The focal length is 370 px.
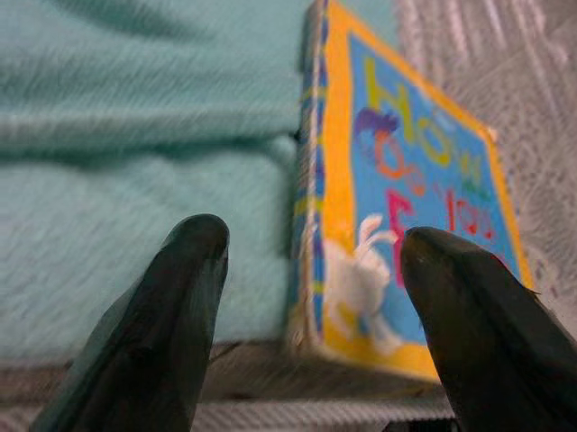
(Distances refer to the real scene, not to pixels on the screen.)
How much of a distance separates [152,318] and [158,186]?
5.1 centimetres

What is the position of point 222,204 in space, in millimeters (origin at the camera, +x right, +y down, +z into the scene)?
(-22, -3, 113)

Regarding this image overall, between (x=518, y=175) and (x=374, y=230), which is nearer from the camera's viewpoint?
(x=374, y=230)

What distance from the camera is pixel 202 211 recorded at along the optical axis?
0.355 ft

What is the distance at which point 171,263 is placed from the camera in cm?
7.4

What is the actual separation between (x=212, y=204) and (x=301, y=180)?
3.3 cm

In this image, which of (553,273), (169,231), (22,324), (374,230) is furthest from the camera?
(553,273)

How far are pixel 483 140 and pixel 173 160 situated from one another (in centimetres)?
20.5

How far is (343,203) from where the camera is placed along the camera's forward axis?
0.418 ft

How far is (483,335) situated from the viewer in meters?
0.06

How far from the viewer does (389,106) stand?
0.17 m

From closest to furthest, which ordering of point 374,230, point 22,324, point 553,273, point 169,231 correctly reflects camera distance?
point 22,324 → point 169,231 → point 374,230 → point 553,273

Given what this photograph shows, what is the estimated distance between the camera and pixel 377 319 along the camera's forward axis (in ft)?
0.37

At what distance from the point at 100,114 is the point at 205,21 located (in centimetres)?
6.0

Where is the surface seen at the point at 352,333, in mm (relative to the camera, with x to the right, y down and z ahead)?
(17, 34, 107)

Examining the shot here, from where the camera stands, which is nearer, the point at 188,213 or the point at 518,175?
the point at 188,213

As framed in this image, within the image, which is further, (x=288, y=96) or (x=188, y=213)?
(x=288, y=96)

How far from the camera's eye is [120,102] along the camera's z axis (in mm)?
97

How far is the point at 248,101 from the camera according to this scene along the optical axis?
0.12m

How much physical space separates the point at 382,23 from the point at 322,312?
0.654ft

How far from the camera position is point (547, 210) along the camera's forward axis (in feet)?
0.88

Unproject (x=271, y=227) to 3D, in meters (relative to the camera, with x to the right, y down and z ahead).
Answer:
(-0.007, 0.004, 0.119)

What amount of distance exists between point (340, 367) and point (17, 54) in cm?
11.7
